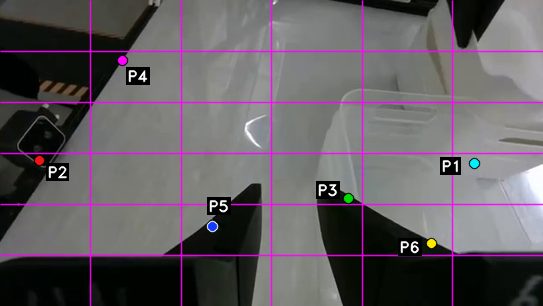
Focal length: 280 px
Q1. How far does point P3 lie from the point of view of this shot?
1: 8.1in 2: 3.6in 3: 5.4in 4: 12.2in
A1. 2

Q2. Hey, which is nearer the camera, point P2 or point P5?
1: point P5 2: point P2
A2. 1

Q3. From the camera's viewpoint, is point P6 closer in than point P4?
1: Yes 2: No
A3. 1

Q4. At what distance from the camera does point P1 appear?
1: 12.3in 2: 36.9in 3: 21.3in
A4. 1

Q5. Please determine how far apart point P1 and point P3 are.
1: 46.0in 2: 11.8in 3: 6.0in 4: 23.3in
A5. 2

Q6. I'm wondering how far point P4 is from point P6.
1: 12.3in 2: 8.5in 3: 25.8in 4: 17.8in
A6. 4

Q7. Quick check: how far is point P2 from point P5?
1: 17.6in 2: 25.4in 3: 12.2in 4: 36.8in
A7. 3

